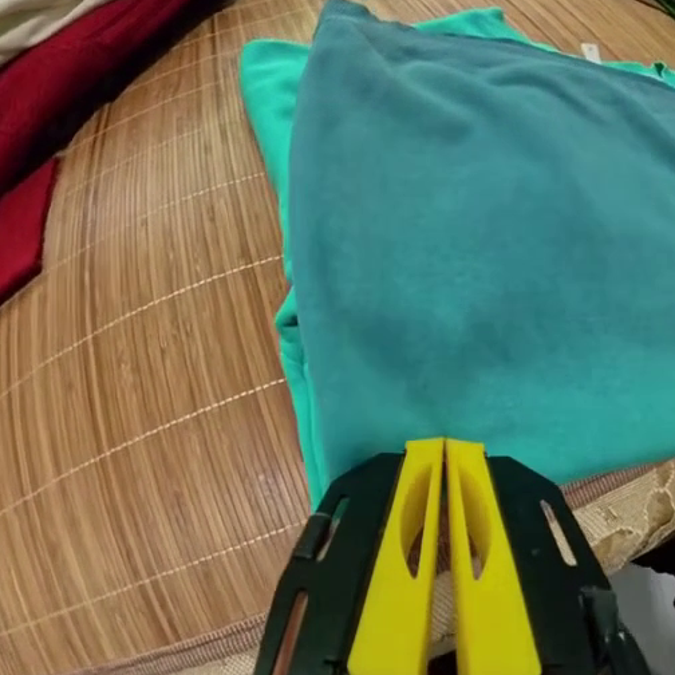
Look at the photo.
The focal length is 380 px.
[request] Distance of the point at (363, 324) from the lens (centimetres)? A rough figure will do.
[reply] Somewhere near 16 centimetres.
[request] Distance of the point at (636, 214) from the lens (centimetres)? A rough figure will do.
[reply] Somewhere near 18 centimetres.
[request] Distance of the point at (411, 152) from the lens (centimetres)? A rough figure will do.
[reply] Somewhere near 20 centimetres.
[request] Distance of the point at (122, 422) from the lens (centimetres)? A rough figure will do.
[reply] Somewhere near 19 centimetres.
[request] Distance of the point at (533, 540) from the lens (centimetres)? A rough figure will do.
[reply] Somewhere near 7 centimetres.
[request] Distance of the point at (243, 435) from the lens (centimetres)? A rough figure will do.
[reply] Somewhere near 18 centimetres.
